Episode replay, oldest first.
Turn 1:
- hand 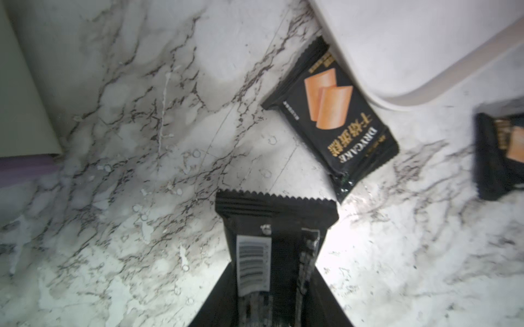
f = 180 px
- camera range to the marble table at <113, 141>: 11.9 cm
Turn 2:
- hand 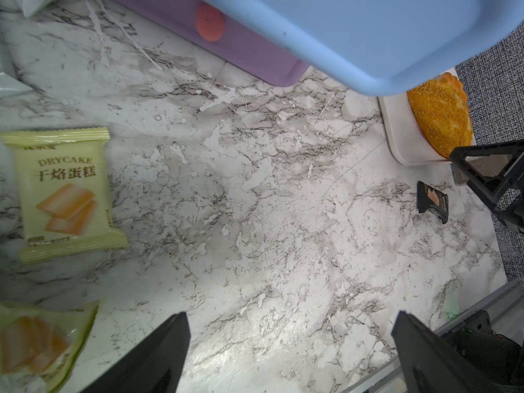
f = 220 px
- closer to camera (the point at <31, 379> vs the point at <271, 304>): the point at <31, 379>
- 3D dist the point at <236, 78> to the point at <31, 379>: 27.0 cm
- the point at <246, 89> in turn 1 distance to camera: 11.4 cm
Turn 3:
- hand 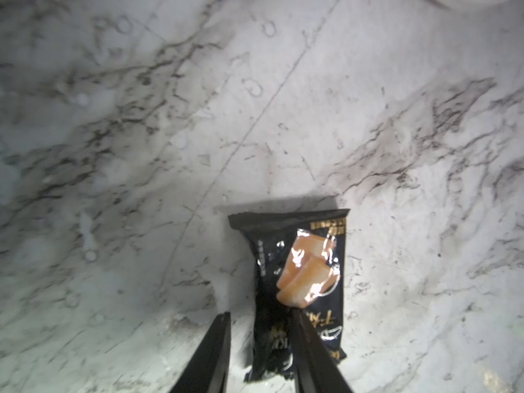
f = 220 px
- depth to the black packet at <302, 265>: 8.8 cm
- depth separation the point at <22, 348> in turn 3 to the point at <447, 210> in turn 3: 3.3 cm
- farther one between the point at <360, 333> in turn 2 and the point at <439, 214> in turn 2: the point at <439, 214> in turn 2
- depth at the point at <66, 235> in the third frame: 8.1 cm
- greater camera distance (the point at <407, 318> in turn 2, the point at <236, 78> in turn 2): the point at <236, 78> in turn 2
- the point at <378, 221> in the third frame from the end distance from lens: 12.8 cm
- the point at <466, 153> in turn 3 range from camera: 11.3 cm
